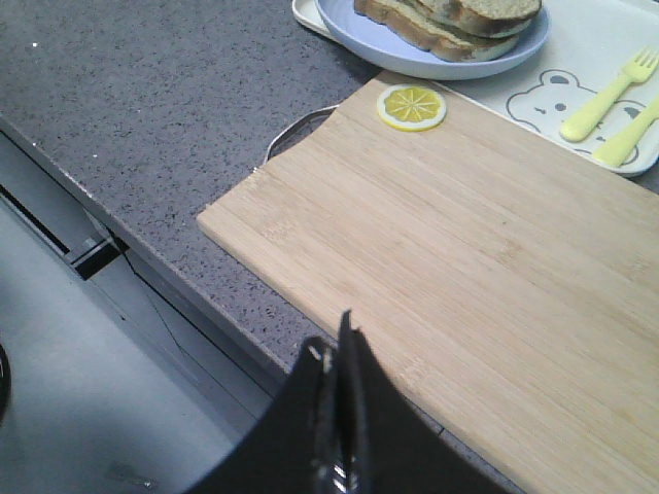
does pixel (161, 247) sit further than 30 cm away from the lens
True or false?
True.
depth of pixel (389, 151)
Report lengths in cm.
Roughly 40.3 cm from the viewpoint.
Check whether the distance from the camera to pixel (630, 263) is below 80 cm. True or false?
True.
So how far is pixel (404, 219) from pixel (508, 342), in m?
I'd say 0.108 m.
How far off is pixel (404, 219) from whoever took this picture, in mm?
The camera is 364 mm from pixel (404, 219).
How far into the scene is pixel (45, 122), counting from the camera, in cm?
The depth is 44.5 cm.
